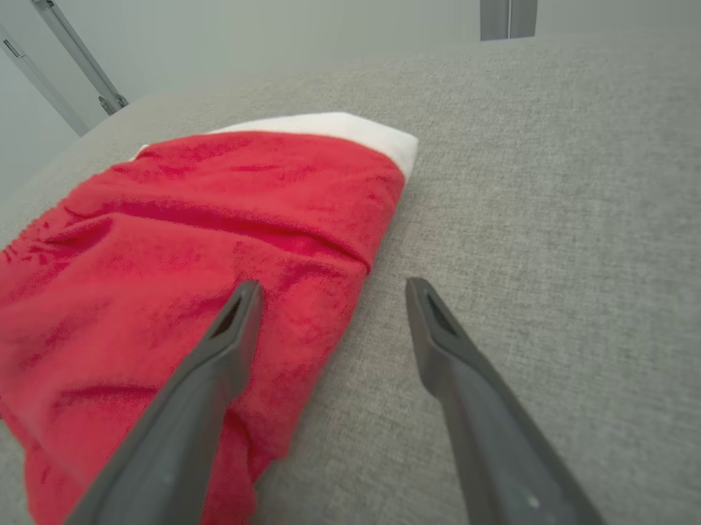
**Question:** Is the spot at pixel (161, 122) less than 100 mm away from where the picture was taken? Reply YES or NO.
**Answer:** NO

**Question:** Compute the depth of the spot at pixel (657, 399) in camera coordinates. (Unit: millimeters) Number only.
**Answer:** 93

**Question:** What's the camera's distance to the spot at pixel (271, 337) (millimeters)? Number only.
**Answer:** 102

